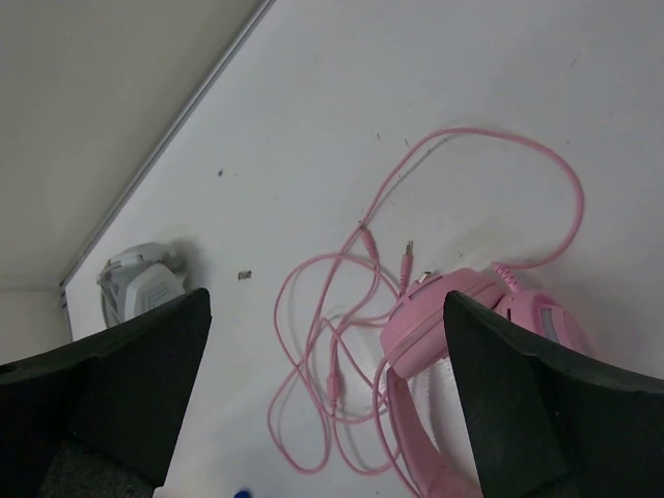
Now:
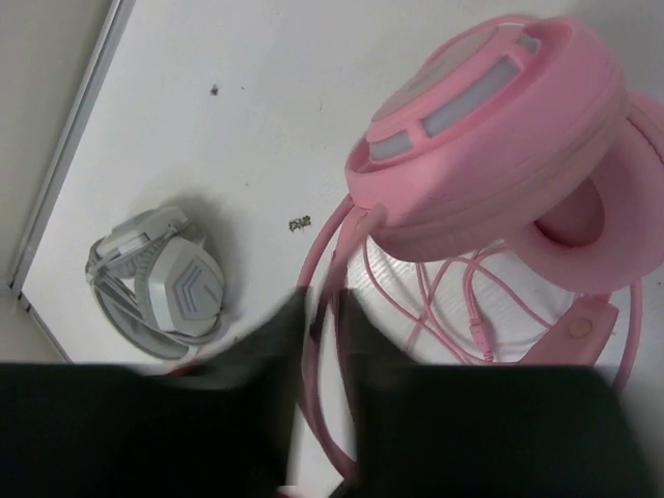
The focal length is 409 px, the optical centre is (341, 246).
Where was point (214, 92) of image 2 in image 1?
[219, 174]
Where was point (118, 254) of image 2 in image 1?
[119, 265]
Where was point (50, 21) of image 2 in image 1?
[142, 112]
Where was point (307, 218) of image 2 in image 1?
[250, 272]
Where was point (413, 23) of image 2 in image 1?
[334, 155]
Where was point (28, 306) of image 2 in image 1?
[65, 303]
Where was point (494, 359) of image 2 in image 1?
[340, 411]
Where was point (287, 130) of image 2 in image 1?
[253, 208]
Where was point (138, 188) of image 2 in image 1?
[159, 228]
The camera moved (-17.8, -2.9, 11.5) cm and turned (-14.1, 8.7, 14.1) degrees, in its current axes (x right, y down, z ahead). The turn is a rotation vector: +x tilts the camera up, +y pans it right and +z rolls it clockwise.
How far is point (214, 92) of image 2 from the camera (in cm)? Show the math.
In image 1: (219, 174)
Lens distortion: small
With the camera's turn undone = (219, 174) rotated by (14.1, -8.7, -14.1) degrees = (107, 102)
Shift in x = 107 - 214 = -107 px
Pixels from centre = 107 - 341 = -234 px
Depth = (focal length * move right - pixels from centre * move ahead) / shift = (409 * (-17.8) - (-234) * 11.5) / (-107) = (-7280.2 - (-2691)) / (-107) = -4589.2 / (-107) = 42.9 cm
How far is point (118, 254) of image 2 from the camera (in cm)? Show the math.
In image 1: (119, 265)
Lens distortion: small
With the camera's turn undone = (119, 265) rotated by (14.1, -8.7, -14.1) degrees = (30, 229)
Shift in x = 30 - 118 = -88 px
Pixels from centre = 30 - 341 = -311 px
Depth = (focal length * move right - pixels from centre * move ahead) / shift = (409 * (-17.8) - (-311) * 11.5) / (-88) = (-7280.2 - (-3576.5)) / (-88) = -3703.7 / (-88) = 42.1 cm
